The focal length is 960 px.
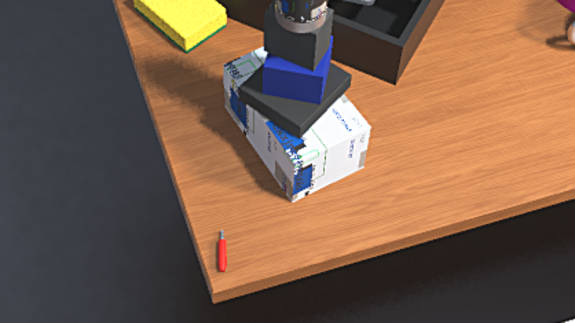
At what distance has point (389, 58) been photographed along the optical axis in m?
1.185

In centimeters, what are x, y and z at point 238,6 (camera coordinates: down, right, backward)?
(-20.3, -6.4, -124.5)

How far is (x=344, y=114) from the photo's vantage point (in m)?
1.090

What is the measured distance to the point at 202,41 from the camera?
1.247m

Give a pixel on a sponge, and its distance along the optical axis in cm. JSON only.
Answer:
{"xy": [179, 10], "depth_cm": 123.5}

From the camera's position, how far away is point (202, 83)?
1.214 metres

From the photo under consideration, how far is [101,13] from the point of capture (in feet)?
6.837

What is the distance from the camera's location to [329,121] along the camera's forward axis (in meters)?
1.084

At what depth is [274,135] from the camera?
1.072 m

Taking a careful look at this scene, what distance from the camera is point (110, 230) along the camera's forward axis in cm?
178.7
